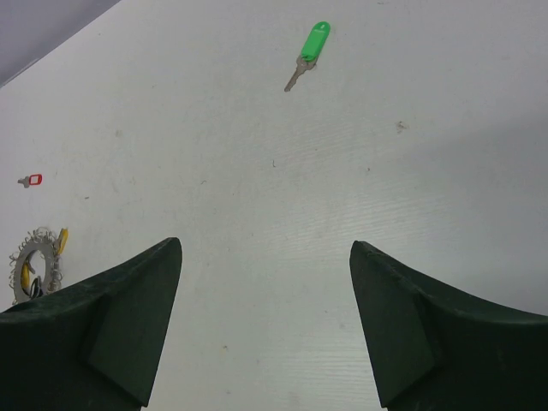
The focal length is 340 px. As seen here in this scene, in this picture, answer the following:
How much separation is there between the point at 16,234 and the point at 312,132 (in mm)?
681

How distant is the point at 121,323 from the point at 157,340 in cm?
3.3

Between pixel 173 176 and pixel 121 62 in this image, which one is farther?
pixel 121 62

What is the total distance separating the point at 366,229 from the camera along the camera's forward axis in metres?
0.331

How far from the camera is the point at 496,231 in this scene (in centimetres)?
27.6

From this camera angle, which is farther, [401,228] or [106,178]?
[106,178]

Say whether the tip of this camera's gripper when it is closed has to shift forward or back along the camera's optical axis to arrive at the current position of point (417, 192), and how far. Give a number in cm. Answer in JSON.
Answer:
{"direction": "forward", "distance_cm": 16.2}

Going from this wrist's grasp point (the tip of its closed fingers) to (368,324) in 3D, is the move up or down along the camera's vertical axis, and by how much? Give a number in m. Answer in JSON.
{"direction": "down", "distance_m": 0.025}

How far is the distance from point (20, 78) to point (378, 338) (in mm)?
981

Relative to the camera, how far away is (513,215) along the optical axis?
27.1 centimetres

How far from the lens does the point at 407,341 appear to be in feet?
0.290

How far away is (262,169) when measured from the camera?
403 millimetres

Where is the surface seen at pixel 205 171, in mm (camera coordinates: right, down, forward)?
(-90, -43, 450)

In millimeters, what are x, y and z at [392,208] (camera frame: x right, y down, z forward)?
(115, 4, 321)

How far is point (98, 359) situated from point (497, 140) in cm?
32.3

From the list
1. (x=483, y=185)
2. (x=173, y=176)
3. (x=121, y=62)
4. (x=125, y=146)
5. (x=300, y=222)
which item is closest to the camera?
(x=483, y=185)

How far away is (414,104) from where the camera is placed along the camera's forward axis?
1.057ft

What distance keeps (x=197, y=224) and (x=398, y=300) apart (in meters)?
0.377

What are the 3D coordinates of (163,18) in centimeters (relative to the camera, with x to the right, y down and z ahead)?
(-17.6, -29.9, 53.8)

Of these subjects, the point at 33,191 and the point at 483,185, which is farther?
the point at 33,191

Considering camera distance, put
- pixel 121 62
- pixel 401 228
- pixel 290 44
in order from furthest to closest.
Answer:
pixel 121 62
pixel 290 44
pixel 401 228

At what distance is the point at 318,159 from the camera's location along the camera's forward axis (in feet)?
1.205

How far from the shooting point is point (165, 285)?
0.414 feet

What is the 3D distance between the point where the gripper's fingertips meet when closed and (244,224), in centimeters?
25.9

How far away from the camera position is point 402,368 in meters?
0.092

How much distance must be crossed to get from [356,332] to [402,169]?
162 mm

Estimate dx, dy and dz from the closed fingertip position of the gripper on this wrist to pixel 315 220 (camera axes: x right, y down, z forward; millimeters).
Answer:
(49, -1, 211)
